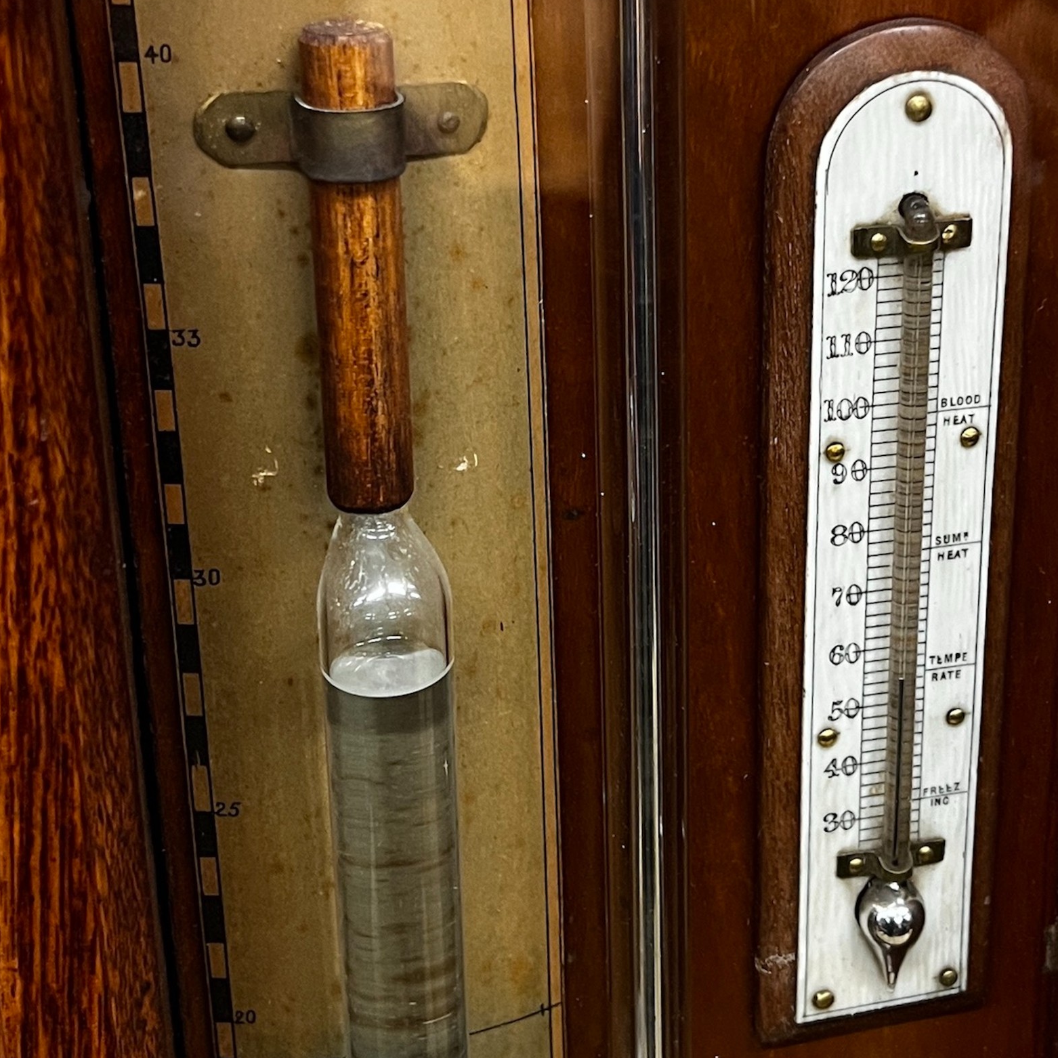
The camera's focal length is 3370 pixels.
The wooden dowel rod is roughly 1.2 cm across.
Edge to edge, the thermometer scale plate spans 3.7 cm.
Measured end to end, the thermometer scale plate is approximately 15.9 cm.
